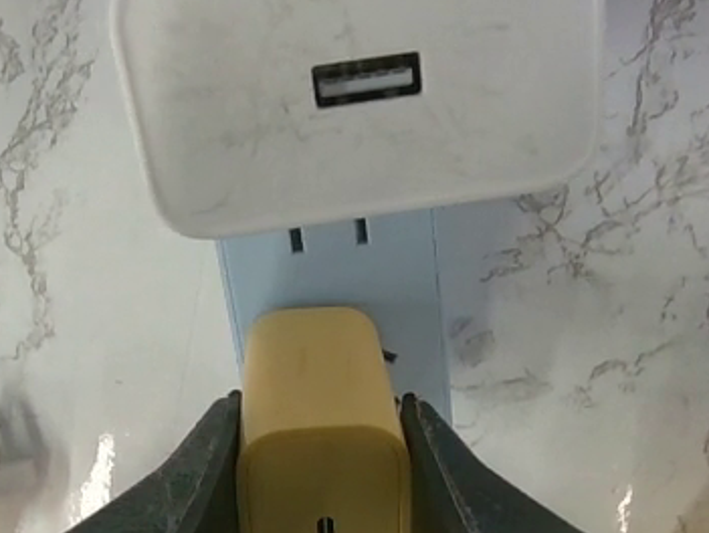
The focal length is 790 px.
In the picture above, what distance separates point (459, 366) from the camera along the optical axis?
0.676 feet

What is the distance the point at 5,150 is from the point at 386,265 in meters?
0.154

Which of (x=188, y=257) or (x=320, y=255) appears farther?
(x=188, y=257)

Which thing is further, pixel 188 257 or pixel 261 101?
pixel 188 257

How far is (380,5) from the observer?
11.0 centimetres

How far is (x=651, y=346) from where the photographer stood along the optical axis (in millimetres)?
185

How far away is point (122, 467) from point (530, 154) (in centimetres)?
20.1

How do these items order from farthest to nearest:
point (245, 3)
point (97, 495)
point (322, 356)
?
point (97, 495) > point (322, 356) > point (245, 3)

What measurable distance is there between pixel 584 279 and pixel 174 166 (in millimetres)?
110

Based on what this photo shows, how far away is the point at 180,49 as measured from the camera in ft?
0.363

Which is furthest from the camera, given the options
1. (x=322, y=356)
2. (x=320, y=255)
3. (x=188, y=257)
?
(x=188, y=257)

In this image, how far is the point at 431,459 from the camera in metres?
0.111

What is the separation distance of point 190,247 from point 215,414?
0.346 feet

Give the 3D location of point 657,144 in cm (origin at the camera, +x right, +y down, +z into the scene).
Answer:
(6.6, -2.7, 17.5)

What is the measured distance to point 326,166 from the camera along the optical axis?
0.117 metres

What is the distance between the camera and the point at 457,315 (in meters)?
0.203

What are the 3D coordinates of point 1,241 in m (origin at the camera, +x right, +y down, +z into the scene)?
(-0.118, -0.008, 0.261)

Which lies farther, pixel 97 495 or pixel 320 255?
pixel 97 495

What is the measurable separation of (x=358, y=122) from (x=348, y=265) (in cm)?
4.9

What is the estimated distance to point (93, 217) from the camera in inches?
9.54

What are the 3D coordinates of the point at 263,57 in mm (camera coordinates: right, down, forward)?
(-13, -29, 111)

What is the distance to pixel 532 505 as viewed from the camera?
93 millimetres

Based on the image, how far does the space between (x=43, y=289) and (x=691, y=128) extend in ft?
0.652
